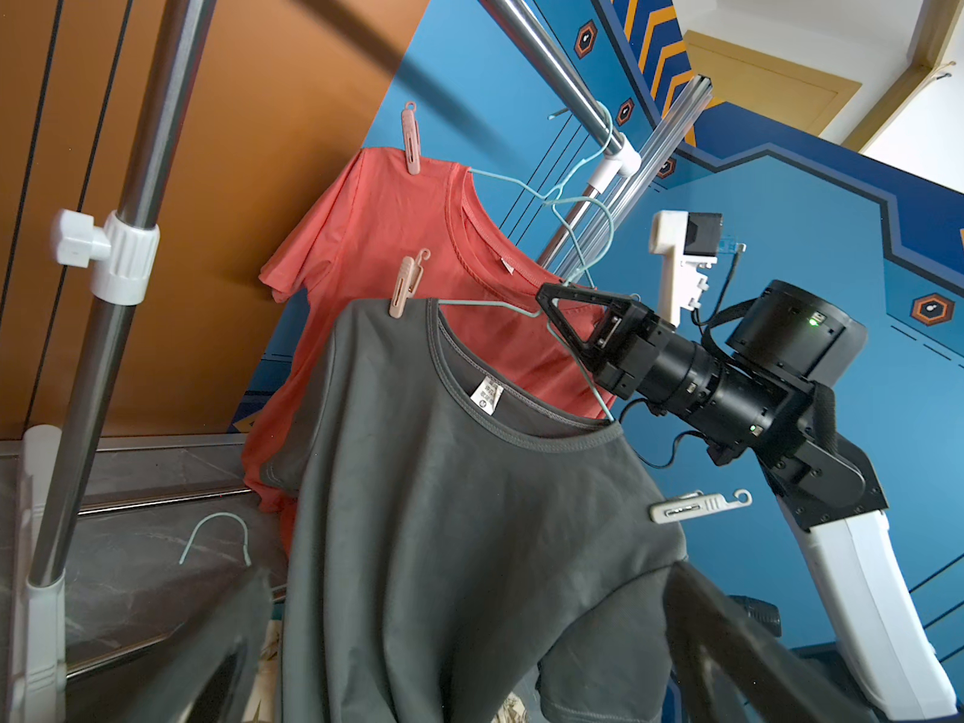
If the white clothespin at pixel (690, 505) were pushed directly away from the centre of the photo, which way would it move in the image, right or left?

Right.

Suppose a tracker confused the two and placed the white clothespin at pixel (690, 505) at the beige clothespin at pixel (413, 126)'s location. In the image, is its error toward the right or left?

Left.

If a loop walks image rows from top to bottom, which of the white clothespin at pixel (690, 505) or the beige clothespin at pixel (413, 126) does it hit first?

The beige clothespin.

